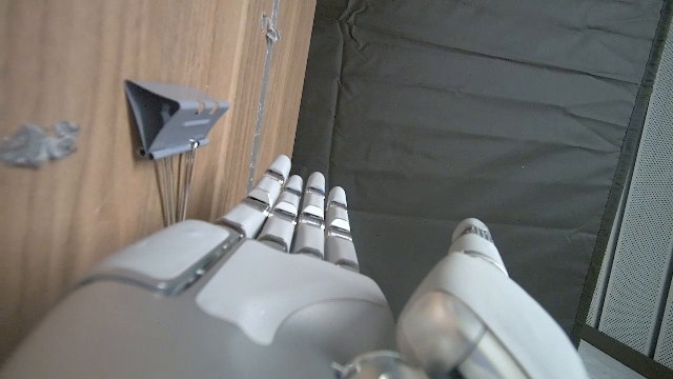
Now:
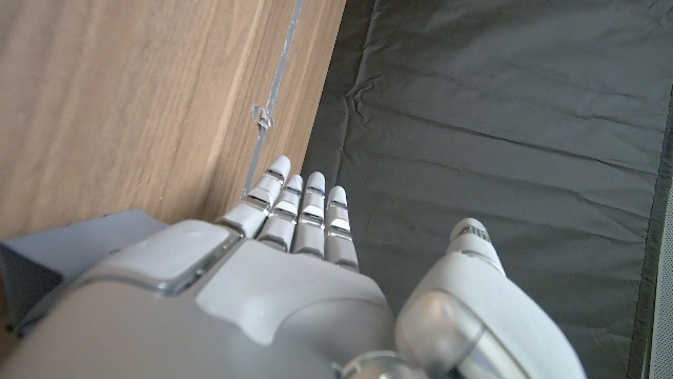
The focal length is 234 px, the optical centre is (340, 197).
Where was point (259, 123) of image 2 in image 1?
[266, 36]
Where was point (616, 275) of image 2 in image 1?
[590, 182]
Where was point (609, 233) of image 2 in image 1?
[588, 144]
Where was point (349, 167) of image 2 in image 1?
[347, 98]
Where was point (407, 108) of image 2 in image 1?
[402, 30]
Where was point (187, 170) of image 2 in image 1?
[221, 66]
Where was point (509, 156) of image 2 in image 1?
[502, 75]
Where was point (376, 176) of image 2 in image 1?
[374, 104]
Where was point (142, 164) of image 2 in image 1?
[193, 47]
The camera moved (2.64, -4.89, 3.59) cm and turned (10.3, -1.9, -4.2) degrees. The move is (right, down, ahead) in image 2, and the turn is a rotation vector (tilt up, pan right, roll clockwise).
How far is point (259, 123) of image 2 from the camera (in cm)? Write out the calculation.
Same point in image 1: (266, 36)
Lens distortion: small, but non-square pixels can throw off triangulation
Depth by eye: about 25.9 cm
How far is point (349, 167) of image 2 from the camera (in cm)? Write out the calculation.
Same point in image 1: (347, 98)
Lens distortion: small, but non-square pixels can throw off triangulation
Depth by eye: about 54.7 cm
